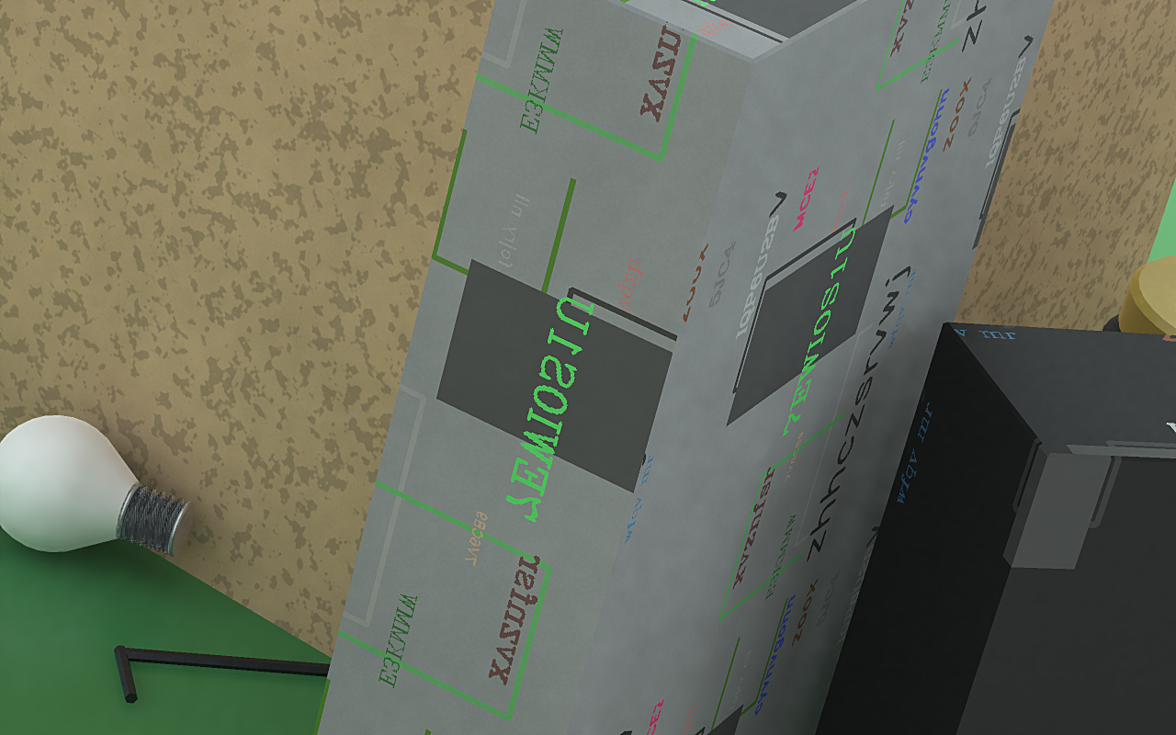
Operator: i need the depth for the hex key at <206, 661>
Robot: The hex key at <206, 661> lies at roughly 117.5 centimetres from the camera.
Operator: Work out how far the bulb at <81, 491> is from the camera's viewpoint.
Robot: The distance between the camera and the bulb at <81, 491> comes out to 118.9 centimetres.
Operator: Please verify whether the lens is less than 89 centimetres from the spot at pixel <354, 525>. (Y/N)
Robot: N
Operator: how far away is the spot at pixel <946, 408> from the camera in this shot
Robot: Relative to the camera, the spot at pixel <946, 408> sits at a depth of 105.9 centimetres.
